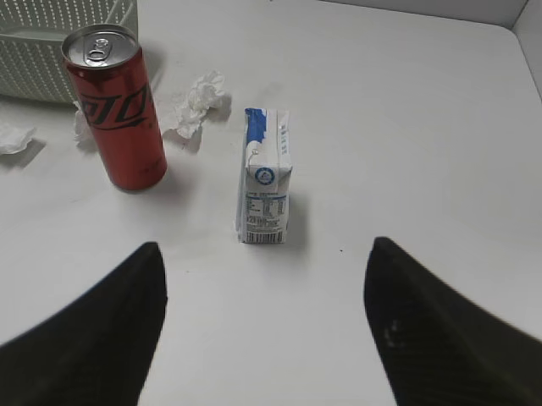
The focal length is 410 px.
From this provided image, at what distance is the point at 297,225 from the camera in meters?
0.37

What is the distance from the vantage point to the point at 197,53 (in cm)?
52.4

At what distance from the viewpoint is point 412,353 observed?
9.2cm

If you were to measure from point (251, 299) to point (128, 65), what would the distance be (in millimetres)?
195

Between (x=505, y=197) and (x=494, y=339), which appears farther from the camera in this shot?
(x=505, y=197)

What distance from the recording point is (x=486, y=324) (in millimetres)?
77

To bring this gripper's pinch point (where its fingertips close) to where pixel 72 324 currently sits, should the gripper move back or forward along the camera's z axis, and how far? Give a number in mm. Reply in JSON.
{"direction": "back", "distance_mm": 44}

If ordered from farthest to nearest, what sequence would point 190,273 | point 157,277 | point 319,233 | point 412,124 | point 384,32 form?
1. point 384,32
2. point 412,124
3. point 319,233
4. point 190,273
5. point 157,277

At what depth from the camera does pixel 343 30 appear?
1.887ft

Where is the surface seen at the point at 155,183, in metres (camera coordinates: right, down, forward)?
(-0.110, -0.004, 0.389)

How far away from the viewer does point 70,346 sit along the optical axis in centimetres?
7.0

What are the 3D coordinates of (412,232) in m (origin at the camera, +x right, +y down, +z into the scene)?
(0.126, 0.040, 0.374)

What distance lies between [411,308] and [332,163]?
1.098ft

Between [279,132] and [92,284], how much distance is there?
0.19m

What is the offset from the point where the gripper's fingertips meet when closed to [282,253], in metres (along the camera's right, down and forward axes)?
(0.009, 0.031, 0.232)

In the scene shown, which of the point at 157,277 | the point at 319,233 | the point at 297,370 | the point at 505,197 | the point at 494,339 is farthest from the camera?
the point at 505,197

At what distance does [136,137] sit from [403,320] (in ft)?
0.94

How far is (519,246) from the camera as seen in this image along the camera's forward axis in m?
0.37

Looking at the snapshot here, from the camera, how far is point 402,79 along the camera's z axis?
51.5 cm

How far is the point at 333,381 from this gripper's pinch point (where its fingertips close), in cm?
20.8

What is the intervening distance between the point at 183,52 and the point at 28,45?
0.615 ft

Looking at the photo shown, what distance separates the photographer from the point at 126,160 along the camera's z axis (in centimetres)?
35.1

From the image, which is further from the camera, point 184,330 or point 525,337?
point 184,330

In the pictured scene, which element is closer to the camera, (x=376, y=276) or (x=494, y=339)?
(x=494, y=339)

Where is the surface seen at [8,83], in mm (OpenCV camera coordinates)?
(-267, -105, 422)

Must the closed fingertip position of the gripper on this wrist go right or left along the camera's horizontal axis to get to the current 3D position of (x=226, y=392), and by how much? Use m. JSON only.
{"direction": "left", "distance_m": 0.030}

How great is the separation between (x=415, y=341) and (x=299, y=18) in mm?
568
